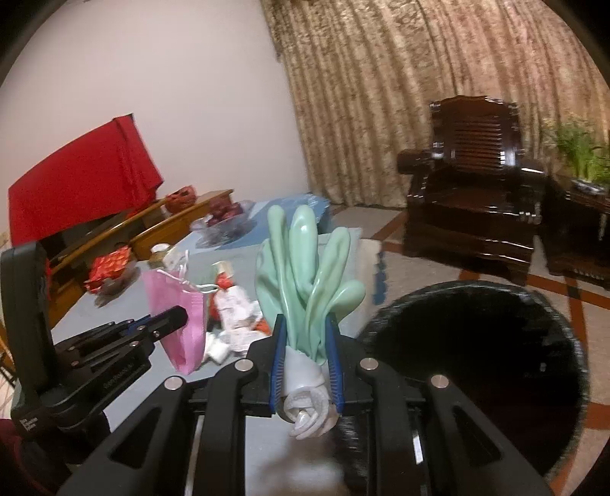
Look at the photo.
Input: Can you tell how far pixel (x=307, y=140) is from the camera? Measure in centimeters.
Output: ~243.1 cm
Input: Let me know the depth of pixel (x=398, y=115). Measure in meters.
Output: ~1.639 m
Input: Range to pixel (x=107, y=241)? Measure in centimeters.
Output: ~104.1 cm
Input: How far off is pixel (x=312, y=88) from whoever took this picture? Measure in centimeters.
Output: ~200.6 cm
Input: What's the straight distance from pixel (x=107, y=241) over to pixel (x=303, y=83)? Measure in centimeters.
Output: ~239.6 cm
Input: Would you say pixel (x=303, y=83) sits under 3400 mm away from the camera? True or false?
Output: true
